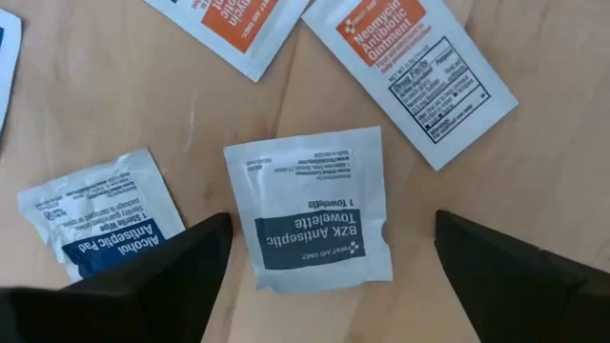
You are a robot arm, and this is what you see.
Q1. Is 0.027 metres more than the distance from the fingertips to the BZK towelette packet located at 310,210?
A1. yep

